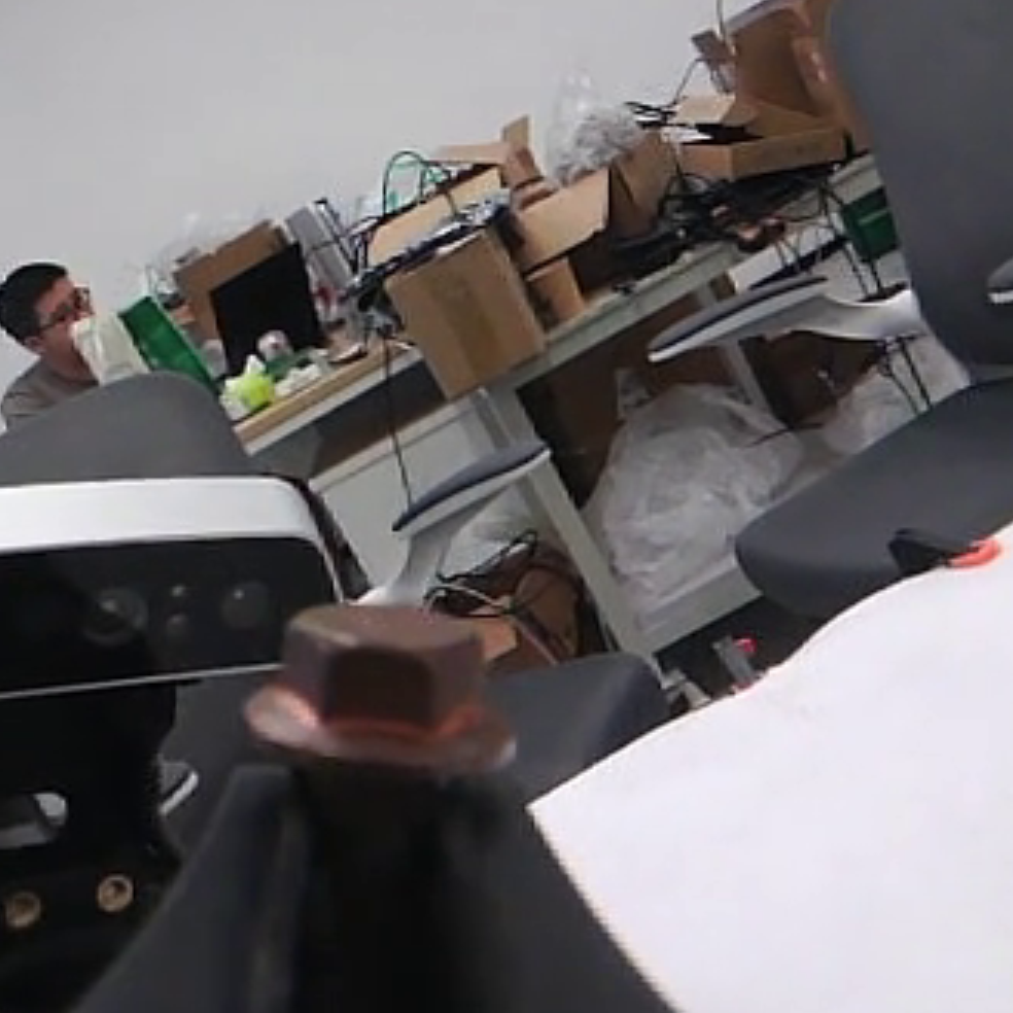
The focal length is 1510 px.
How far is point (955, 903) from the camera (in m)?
0.49
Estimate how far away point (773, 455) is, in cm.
261.7
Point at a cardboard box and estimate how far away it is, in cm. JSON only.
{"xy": [461, 304], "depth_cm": 243.0}
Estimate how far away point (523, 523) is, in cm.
280.0
